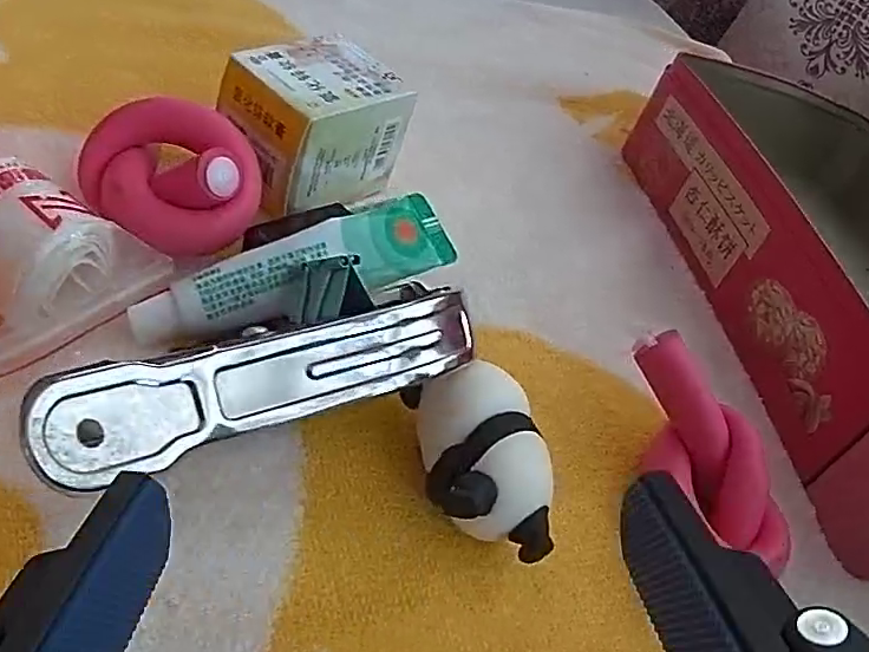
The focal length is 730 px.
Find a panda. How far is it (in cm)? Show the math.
Location: (490, 460)
Edge pixels: (425, 493), (546, 443)
Apparent span = sqrt((546 - 425)^2 + (493 - 443)^2) = 131 px
True span ≈ 3.2 cm
Distance from the camera = focal length * true span / apparent span = 730 * 3.2 / 131 = 17.8 cm
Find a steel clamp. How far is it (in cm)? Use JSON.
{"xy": [254, 389], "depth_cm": 14.6}
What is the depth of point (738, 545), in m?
0.179
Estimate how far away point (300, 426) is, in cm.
18.9
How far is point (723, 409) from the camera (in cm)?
20.4
